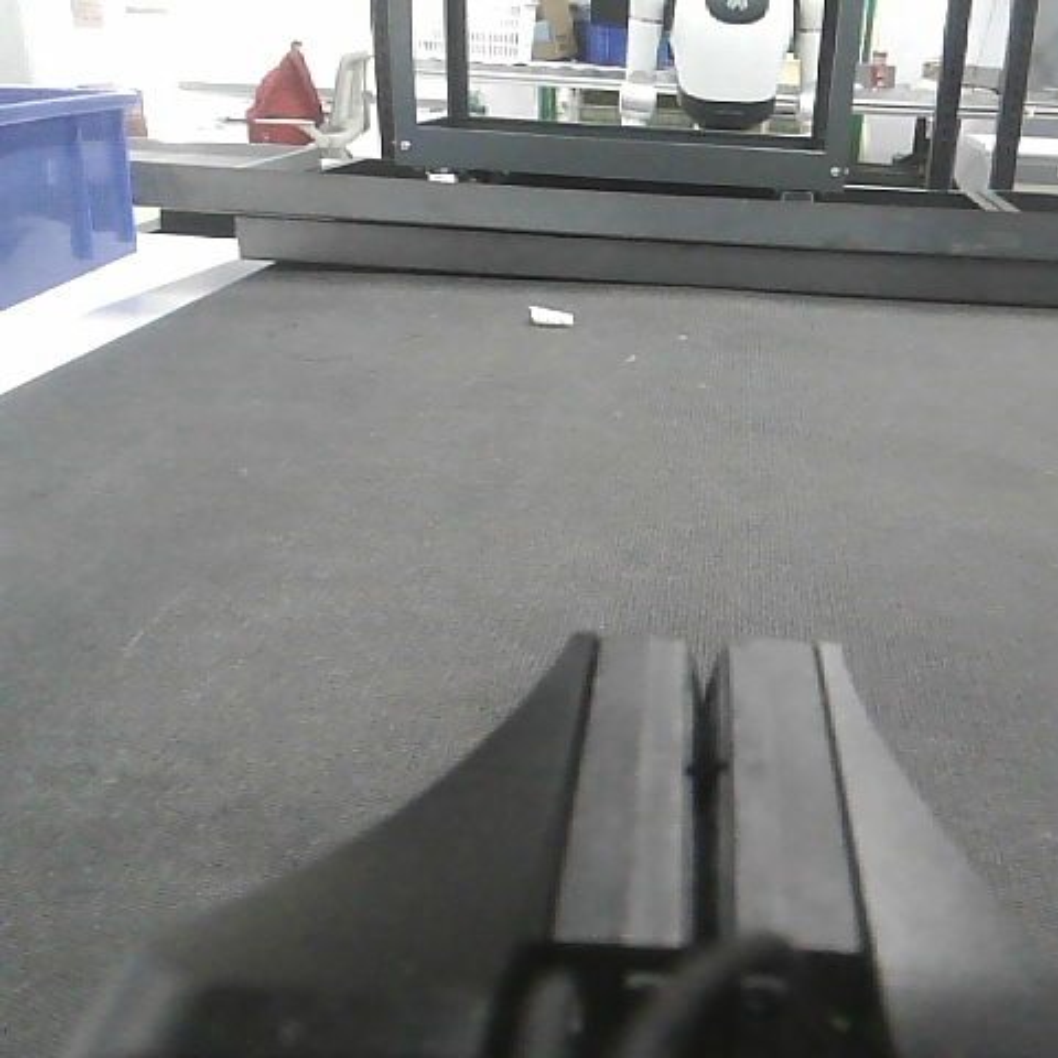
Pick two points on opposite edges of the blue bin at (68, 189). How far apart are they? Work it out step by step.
True span ≈ 14.8 cm
Edges: (68, 89), (68, 281)
Span in the image = 281 - 89 = 192 px
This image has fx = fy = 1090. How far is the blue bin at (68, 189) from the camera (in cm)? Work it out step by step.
Distance from the camera = focal length · true span / span in the image = 1090 · 14.8 / 192 = 84.0 cm
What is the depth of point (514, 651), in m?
0.396
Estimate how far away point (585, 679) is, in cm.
10.6
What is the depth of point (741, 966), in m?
0.073
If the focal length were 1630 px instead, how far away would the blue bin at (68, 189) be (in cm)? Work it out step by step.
Distance from the camera = focal length · true span / span in the image = 1630 · 14.8 / 192 = 125.6 cm
